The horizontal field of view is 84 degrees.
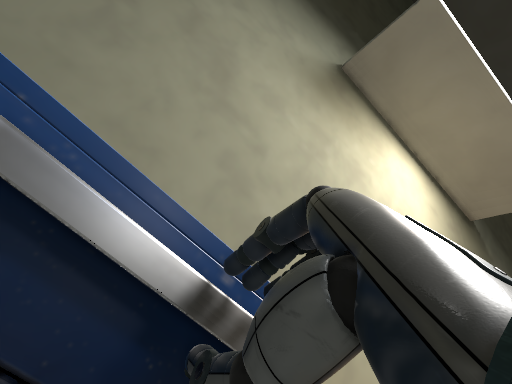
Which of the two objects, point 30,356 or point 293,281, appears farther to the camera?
point 30,356

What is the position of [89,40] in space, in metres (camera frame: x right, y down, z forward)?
(-0.431, -0.392, 0.731)

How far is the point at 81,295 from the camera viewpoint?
16.8 centimetres

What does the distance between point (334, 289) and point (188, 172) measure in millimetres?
721

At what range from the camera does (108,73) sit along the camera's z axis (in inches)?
28.76

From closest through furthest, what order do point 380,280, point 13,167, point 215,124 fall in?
point 380,280, point 13,167, point 215,124

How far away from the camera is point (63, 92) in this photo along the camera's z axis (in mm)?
655

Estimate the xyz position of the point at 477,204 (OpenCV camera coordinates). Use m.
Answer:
(1.246, 0.070, 1.591)

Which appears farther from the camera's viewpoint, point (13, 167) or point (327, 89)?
point (327, 89)

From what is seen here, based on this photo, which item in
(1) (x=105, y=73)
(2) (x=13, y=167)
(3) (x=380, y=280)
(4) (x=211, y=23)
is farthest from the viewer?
(4) (x=211, y=23)

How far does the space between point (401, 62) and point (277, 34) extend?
0.579 metres

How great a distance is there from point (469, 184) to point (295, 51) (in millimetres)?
1175

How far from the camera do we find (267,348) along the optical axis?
0.272ft

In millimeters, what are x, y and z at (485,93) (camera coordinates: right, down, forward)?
(989, -425, 1219)

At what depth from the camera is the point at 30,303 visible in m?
0.155

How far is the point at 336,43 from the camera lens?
4.870 ft

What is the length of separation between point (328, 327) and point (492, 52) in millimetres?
3528

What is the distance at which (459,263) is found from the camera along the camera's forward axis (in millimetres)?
64

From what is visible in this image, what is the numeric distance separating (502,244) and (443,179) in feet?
2.465

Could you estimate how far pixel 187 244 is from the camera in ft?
0.700

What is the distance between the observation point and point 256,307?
8.96 inches

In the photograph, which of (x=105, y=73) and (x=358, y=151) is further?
(x=358, y=151)
